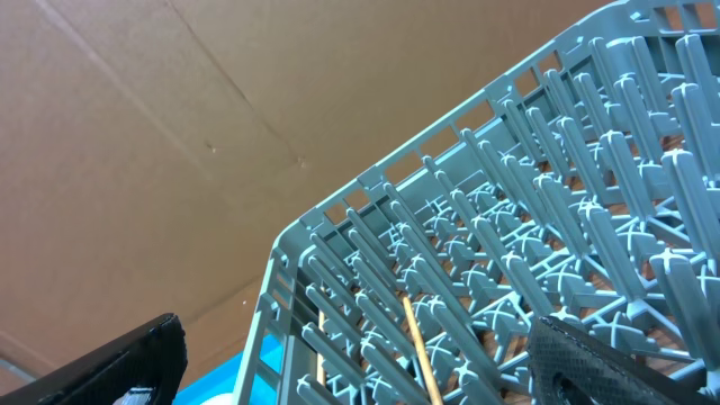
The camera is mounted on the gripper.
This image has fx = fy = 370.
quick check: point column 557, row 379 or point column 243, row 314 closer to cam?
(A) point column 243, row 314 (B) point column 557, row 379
B

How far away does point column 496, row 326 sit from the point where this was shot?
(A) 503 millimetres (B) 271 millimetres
B

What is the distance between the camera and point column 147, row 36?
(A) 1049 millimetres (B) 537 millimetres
B

